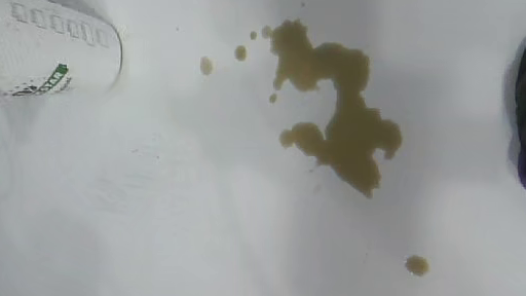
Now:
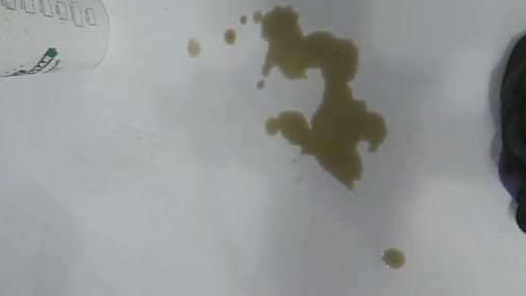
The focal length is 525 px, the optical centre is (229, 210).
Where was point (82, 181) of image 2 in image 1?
[103, 201]
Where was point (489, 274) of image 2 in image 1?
[515, 278]
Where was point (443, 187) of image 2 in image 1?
[462, 192]
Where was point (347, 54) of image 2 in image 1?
[358, 64]
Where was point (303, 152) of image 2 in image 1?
[319, 162]
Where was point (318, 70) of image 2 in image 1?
[330, 81]
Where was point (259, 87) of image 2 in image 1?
[271, 101]
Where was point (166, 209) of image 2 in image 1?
[186, 225]
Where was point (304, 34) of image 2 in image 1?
[314, 46]
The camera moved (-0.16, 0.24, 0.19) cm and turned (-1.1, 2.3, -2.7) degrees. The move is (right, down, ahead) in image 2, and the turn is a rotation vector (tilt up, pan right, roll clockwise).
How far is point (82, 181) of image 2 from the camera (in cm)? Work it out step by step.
Match in image 1: (103, 201)
Lens distortion: small
Without the rotation = (103, 201) rotated by (1.1, -2.3, 2.7) degrees = (81, 184)
Shift in y = 184 - 181 = 3 px, too small to triangulate
Depth by eye: about 43.3 cm
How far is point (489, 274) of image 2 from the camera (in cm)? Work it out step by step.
Match in image 1: (515, 278)
Lens distortion: small
Without the rotation = (515, 278) rotated by (1.1, -2.3, 2.7) degrees = (484, 279)
Shift in x = 484 - 489 = -5 px, too small to triangulate
Depth by eye: about 25.7 cm
